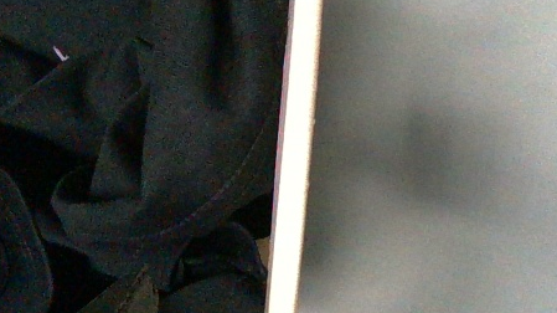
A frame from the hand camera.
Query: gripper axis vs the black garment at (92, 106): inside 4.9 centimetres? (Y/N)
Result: N
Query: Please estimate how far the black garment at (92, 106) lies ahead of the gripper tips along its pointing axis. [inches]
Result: 5.4
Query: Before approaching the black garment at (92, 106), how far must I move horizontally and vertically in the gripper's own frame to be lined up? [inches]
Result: left 4.2 and down 0.9
